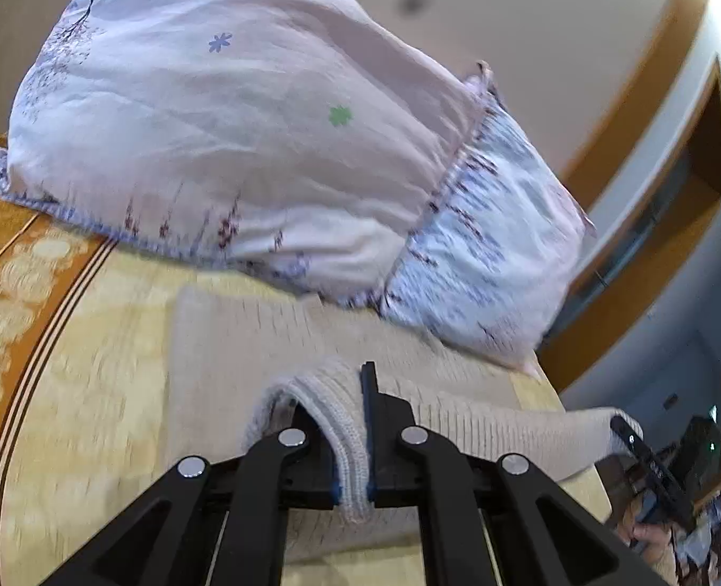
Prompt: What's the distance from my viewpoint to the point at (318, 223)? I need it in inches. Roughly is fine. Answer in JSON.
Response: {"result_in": 13}

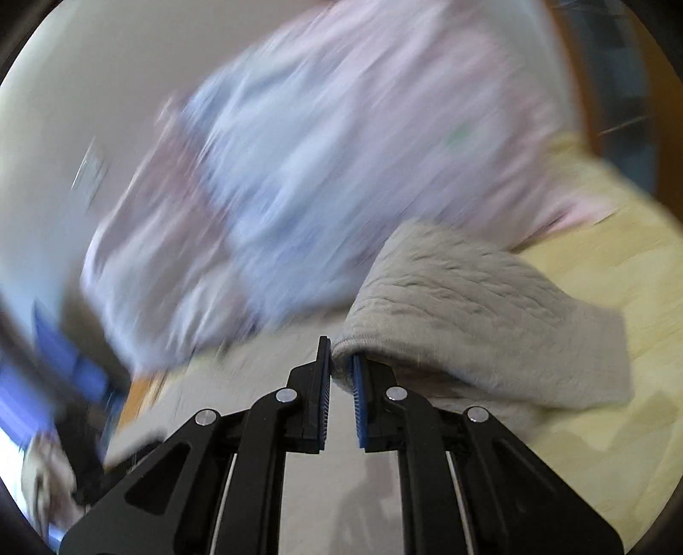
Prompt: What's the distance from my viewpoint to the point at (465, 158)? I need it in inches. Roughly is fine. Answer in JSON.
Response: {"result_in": 8}

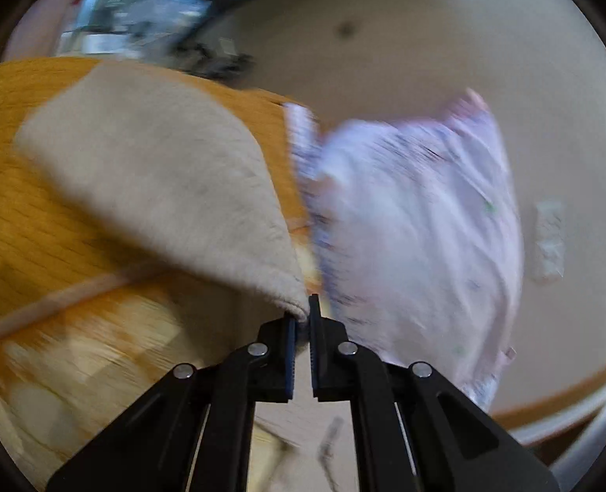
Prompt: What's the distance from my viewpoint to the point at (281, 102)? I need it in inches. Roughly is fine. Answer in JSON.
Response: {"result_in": 12}

